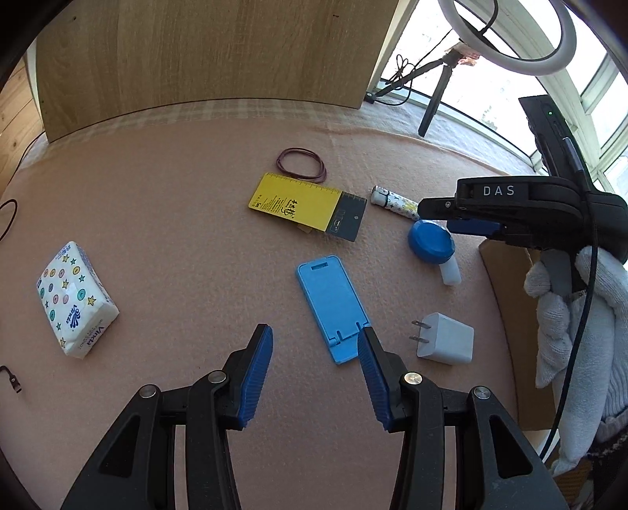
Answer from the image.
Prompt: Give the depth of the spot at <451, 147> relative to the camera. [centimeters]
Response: 37.1 cm.

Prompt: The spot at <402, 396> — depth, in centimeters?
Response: 7.1 cm.

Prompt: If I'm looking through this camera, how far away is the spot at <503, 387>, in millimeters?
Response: 181 mm.

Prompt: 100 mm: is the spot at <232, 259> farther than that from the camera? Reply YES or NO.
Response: YES.

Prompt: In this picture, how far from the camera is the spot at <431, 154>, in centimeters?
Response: 32.3 cm.

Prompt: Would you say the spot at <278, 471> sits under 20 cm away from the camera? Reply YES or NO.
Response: YES.

